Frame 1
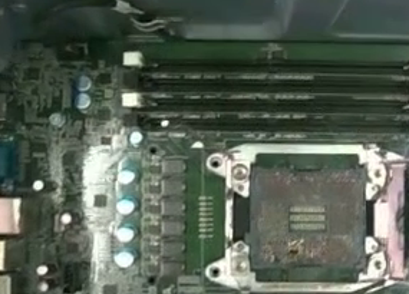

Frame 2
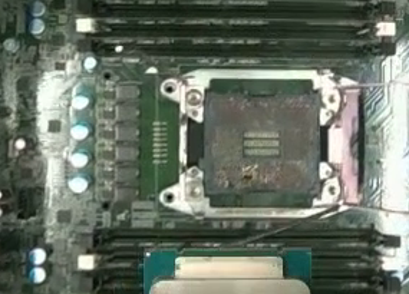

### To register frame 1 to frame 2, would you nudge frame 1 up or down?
Up

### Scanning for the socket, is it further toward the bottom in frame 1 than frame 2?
Yes

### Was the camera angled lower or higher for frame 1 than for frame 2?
Higher

